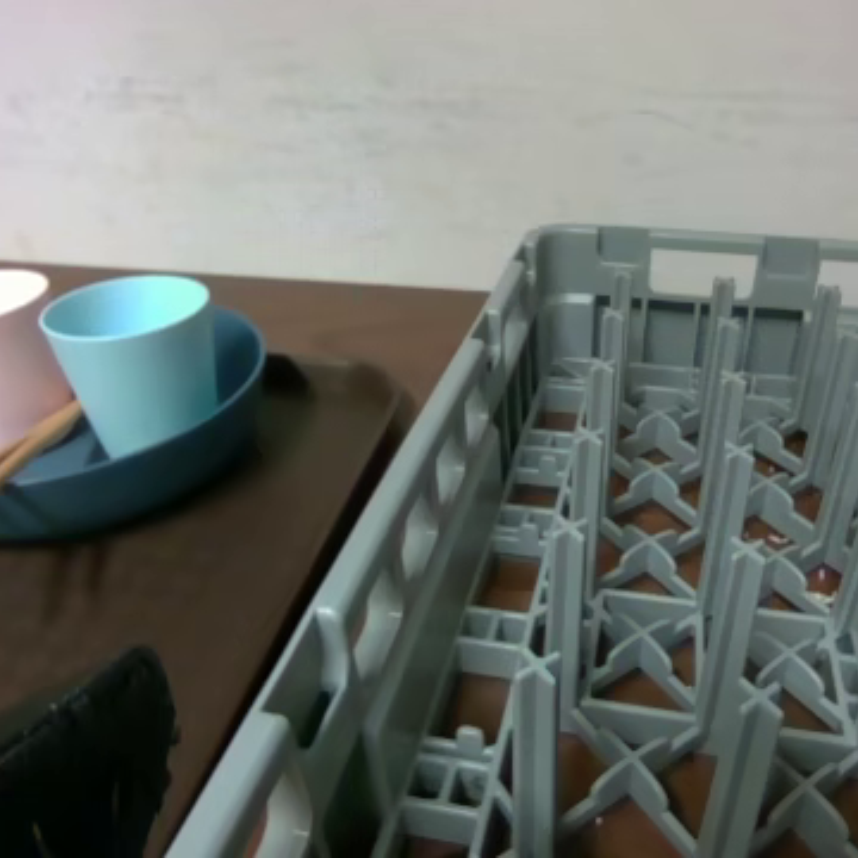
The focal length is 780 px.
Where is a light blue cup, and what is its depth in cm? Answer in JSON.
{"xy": [134, 361], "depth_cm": 35.6}
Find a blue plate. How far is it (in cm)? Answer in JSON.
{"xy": [79, 489], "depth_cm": 33.3}
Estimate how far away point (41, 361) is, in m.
0.388
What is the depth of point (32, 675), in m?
0.294
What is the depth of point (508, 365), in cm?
38.1
